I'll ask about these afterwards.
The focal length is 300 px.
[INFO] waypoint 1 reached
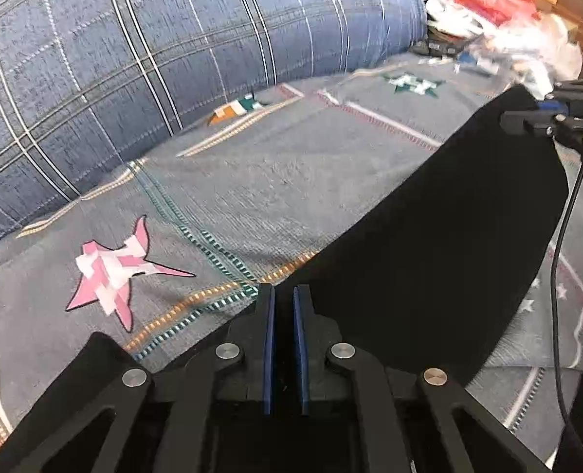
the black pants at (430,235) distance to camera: 168 millimetres
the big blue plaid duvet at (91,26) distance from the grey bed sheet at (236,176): 241 millimetres
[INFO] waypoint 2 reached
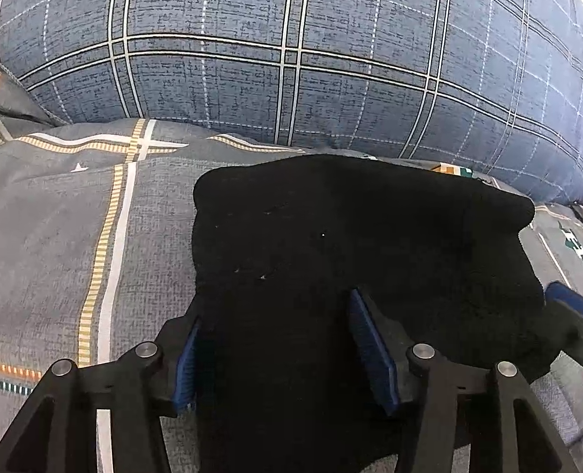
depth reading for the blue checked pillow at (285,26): 220 millimetres
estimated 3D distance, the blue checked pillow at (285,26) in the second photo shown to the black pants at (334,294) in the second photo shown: 235 millimetres
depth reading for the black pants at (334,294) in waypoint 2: 115 millimetres
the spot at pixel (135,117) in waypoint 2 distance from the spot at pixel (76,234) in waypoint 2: 156 millimetres
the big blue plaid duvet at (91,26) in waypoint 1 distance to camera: 205 millimetres
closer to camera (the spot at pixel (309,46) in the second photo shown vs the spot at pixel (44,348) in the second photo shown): The spot at pixel (44,348) in the second photo shown
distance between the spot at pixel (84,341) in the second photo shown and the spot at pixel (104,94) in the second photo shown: 230 millimetres
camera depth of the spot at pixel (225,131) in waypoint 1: 319 millimetres
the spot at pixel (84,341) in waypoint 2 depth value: 117 millimetres
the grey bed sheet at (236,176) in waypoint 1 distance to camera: 252 millimetres
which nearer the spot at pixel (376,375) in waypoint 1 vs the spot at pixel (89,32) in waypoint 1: The spot at pixel (376,375) in waypoint 1
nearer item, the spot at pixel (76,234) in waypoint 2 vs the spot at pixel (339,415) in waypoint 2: The spot at pixel (339,415) in waypoint 2
